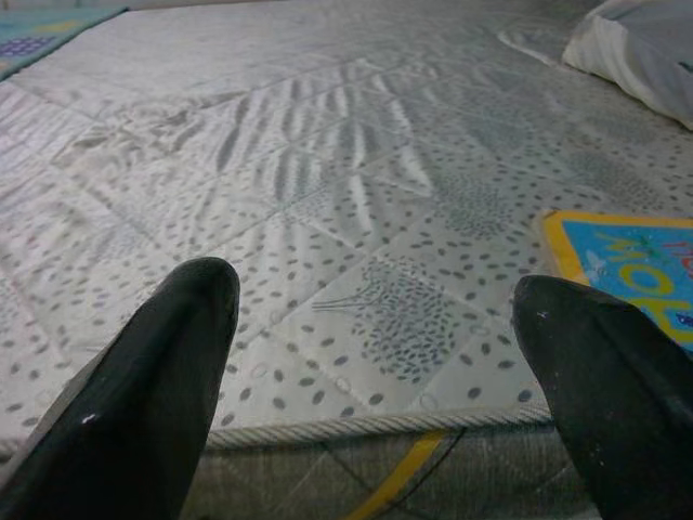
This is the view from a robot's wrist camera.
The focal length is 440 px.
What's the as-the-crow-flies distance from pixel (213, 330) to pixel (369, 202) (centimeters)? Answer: 31.0 centimeters
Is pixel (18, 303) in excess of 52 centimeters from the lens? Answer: no
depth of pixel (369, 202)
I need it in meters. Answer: 0.387 meters
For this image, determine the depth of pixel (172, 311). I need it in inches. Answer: 2.9 inches
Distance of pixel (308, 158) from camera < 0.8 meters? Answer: yes
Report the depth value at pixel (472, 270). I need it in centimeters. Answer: 31.3 centimeters
